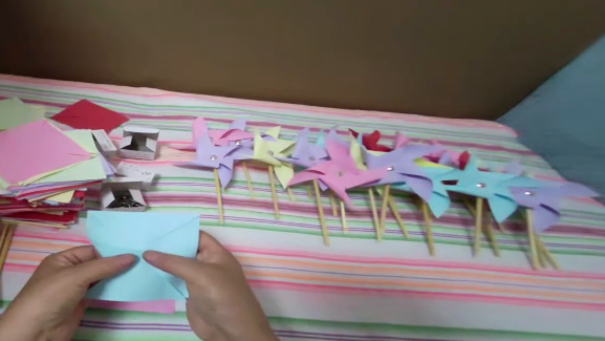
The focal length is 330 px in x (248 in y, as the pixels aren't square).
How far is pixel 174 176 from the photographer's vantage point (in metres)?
0.444

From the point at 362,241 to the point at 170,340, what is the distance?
0.969ft

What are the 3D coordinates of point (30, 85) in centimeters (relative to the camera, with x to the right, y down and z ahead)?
(-45.2, -21.8, 47.0)

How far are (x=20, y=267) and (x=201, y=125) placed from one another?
15.10 inches

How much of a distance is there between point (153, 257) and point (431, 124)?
74.9 centimetres

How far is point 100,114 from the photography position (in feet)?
1.581

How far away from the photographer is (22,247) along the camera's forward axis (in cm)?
25.9

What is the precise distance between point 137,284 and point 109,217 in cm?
8.0

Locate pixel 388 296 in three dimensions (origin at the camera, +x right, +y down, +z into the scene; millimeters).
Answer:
(84, 181, 443)

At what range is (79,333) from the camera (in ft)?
0.783

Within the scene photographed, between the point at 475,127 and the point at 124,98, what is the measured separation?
2.379 ft

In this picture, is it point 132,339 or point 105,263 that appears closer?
point 105,263

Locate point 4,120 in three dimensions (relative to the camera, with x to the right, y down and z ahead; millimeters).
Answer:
(-403, -108, 361)

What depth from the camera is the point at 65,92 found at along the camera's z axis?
49.7cm

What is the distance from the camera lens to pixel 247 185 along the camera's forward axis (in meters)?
0.489

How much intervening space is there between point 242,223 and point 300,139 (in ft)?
0.626

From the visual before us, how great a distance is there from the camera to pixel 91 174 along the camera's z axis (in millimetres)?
298

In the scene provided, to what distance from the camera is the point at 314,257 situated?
1.453 feet

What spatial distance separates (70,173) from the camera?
28.1cm
